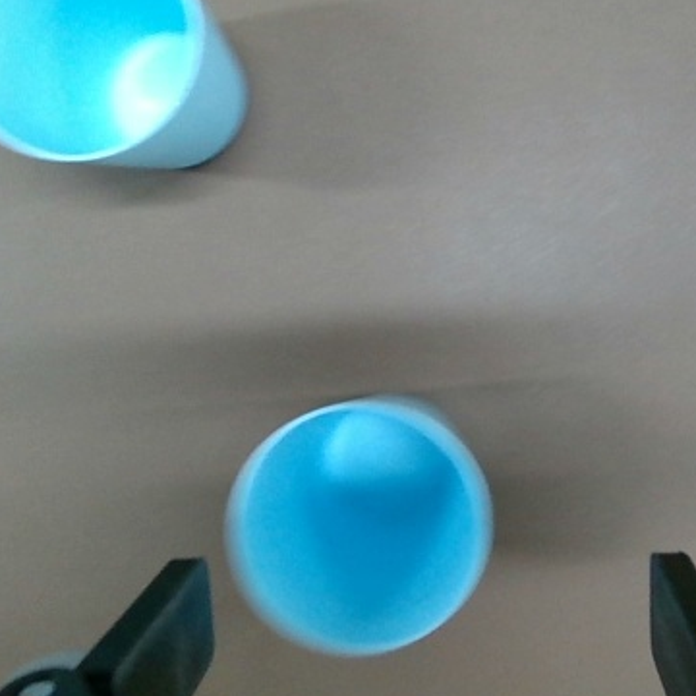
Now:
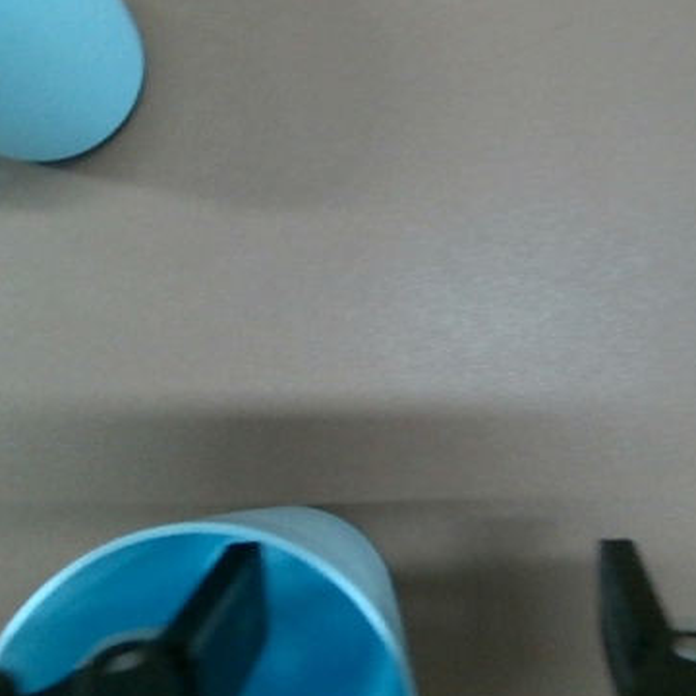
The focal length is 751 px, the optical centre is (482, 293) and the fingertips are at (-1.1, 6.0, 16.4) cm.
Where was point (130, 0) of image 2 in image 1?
[229, 38]
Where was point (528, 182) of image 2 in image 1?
[531, 154]
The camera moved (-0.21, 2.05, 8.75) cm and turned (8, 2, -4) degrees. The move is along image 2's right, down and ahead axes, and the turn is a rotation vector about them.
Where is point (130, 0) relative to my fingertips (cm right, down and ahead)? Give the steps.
Match in image 1: (229, 38)
Lens distortion: small
Corrected for the turn = (229, 38) rotated by (-8, -2, 4) degrees = (224, 131)
Shift in y = 131 - 0 = 131 px
Pixels from centre = 131 - 293 = -162 px
Depth = (focal length * move down - pixels from centre * move ahead) / shift = (751 * 2.05 - (-162) * 8.75) / 131 = (1539.55 - (-1417.5)) / 131 = 2957.05 / 131 = 22.6 cm
Right of the camera = (x - centre x) * depth / focal length = (130 - 482) * 22.6 / 751 = -10.6 cm
Down from the camera = (y - centre y) * depth / focal length = (0 - 293) * 22.6 / 751 = -8.8 cm
From the fingertips = (right, down, depth) - fingertips = (-10.6, -8.8, 22.6) - (-1.1, 6.0, 16.4) = (-9.5, -14.8, 6.2) cm
Would the fingertips close on that exact spot? no
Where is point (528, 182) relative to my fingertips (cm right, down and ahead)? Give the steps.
Match in image 1: (531, 154)
Lens distortion: small
Corrected for the turn = (531, 154) rotated by (-8, -2, 4) degrees = (510, 263)
Shift in y = 263 - 182 = 81 px
Pixels from centre = 263 - 293 = -30 px
Depth = (focal length * move down - pixels from centre * move ahead) / shift = (751 * 2.05 - (-30) * 8.75) / 81 = (1539.55 - (-262.5)) / 81 = 1802.05 / 81 = 22.2 cm
Right of the camera = (x - centre x) * depth / focal length = (528 - 482) * 22.2 / 751 = 1.4 cm
Down from the camera = (y - centre y) * depth / focal length = (182 - 293) * 22.2 / 751 = -3.3 cm
From the fingertips = (right, down, depth) - fingertips = (1.4, -3.3, 22.2) - (-1.1, 6.0, 16.4) = (2.5, -9.3, 5.8) cm
Would the fingertips close on that exact spot? no
